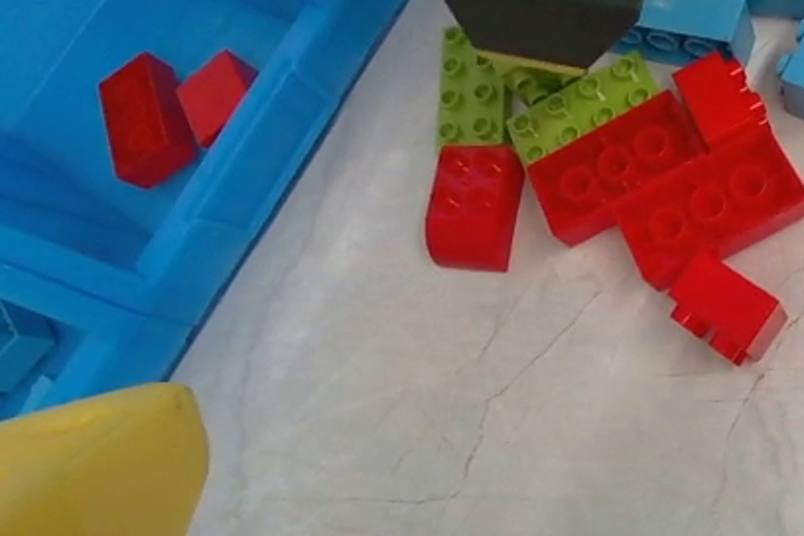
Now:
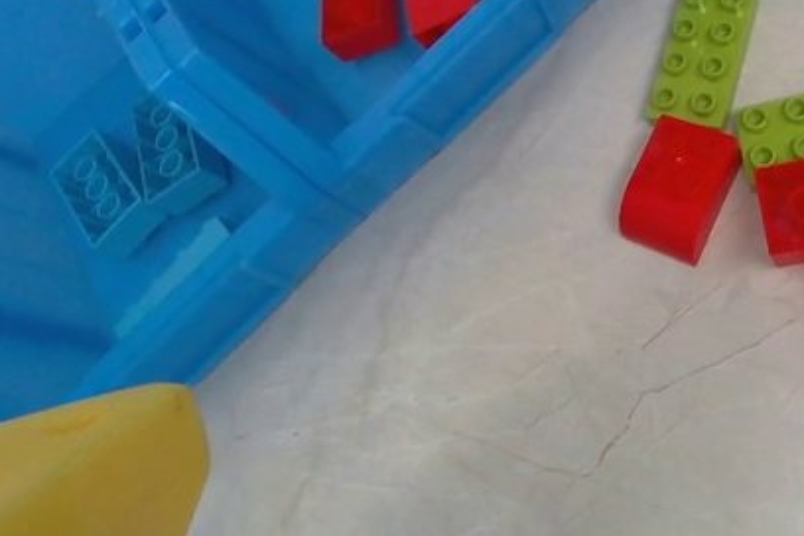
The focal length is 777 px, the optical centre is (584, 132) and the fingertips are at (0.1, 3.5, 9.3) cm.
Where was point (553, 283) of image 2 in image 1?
[387, 330]
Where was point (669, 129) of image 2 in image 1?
[453, 157]
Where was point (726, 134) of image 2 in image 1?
[505, 147]
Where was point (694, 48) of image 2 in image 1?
[463, 80]
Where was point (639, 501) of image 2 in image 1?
[507, 499]
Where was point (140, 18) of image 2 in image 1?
out of view
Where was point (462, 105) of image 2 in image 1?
[258, 193]
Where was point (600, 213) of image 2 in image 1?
[414, 254]
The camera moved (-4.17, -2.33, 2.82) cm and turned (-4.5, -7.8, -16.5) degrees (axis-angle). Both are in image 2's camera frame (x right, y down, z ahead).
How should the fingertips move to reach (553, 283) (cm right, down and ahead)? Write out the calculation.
Match in image 1: (387, 330)
Lens distortion: small
Corrected for the turn = (387, 330) rotated by (4.5, 7.8, 16.5) degrees = (460, 216)
Disparity in x = 460 − 553 = -93 px
Pixels from centre = 460 − 584 = -124 px
Depth = (focal length × move right − pixels from centre × move ahead) ÷ disparity = (777 × (-4.17) − (-124) × 2.82) ÷ (-93) = (-3240.09 − (-349.68)) ÷ (-93) = -2890.41 ÷ (-93) = 31.1 cm
Right of the camera = (x − centre x) × depth ÷ focal length = (553 − 584) × 31.1 ÷ 777 = -1.2 cm
Down from the camera = (y − centre y) × depth ÷ focal length = (283 − 132) × 31.1 ÷ 777 = 6.0 cm
From the fingertips = (right, down, depth) − fingertips = (-1.2, 6.0, 31.1) − (0.1, 3.5, 9.3) = (-1.3, 2.5, 21.8) cm
If I closed now, would that point be between the fingertips? no
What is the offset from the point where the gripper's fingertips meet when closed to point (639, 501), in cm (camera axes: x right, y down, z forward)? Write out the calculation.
Match in image 1: (507, 499)
Lens distortion: small
Corrected for the turn = (507, 499) rotated by (4.5, 7.8, 16.5) degrees = (524, 403)
Disparity in x = 524 − 639 = -115 px
Pixels from centre = 524 − 584 = -60 px
Depth = (focal length × move right − pixels from centre × move ahead) ÷ disparity = (777 × (-4.17) − (-60) × 2.82) ÷ (-115) = (-3240.09 − (-169.2)) ÷ (-115) = -3070.89 ÷ (-115) = 26.7 cm
Right of the camera = (x − centre x) × depth ÷ focal length = (639 − 584) × 26.7 ÷ 777 = 1.9 cm
Down from the camera = (y − centre y) × depth ÷ focal length = (501 − 132) × 26.7 ÷ 777 = 12.7 cm
From the fingertips = (right, down, depth) − fingertips = (1.9, 12.7, 26.7) − (0.1, 3.5, 9.3) = (1.8, 9.2, 17.4) cm
If I closed now, would that point be between the fingertips? no
